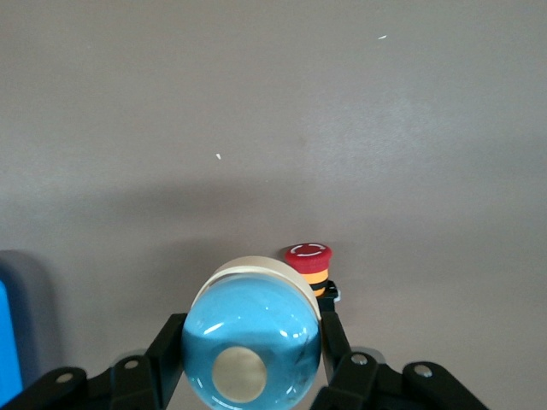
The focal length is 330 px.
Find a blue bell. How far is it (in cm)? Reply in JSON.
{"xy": [251, 335], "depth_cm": 11.9}
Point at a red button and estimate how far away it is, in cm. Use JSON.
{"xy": [308, 258], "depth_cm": 26.0}
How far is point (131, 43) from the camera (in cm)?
26.8
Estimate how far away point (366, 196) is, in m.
0.28
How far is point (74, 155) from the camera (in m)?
0.28
